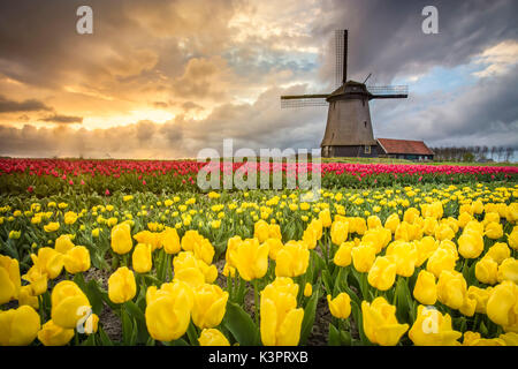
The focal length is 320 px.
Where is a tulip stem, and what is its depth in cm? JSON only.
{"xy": [256, 301], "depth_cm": 51.1}
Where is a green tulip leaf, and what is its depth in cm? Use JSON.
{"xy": [310, 315], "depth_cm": 51.1}
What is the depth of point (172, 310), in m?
0.365
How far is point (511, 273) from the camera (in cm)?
50.3
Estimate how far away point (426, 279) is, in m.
0.459
